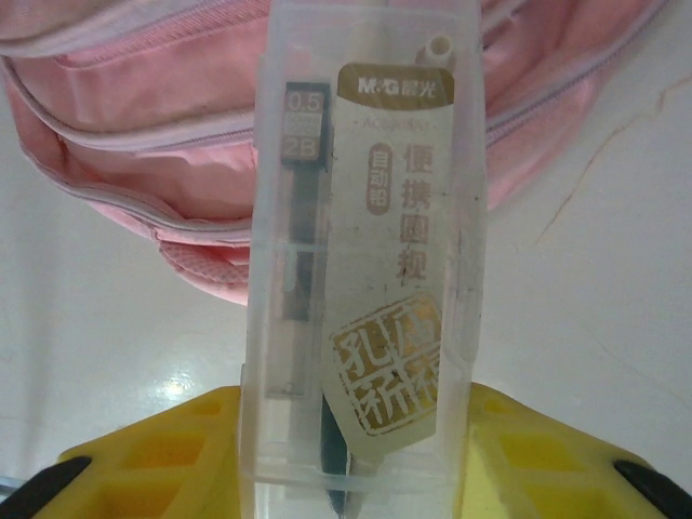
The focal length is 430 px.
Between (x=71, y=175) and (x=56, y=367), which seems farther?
(x=56, y=367)

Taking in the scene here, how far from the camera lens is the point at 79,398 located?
1.046 ft

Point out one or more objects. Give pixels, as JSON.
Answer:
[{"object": "clear lead case", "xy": [368, 216]}]

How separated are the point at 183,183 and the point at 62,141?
8.3 cm

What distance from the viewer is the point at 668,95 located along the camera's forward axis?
0.192m

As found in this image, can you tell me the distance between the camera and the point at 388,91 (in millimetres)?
80

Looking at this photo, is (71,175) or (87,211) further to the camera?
(87,211)

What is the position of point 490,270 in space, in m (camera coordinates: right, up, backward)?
(0.078, -0.006, -0.225)

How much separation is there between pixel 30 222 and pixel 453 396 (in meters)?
0.340

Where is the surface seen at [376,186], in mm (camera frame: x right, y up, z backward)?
(6, 13, -78)

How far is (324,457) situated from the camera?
0.076 m

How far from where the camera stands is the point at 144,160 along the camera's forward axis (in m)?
0.191

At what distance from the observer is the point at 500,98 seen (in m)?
0.146

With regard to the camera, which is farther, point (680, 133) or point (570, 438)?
point (680, 133)

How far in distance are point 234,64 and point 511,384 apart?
207mm

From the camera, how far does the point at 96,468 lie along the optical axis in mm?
61

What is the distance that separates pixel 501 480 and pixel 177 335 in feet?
0.866

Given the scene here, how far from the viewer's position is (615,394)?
21.8 cm
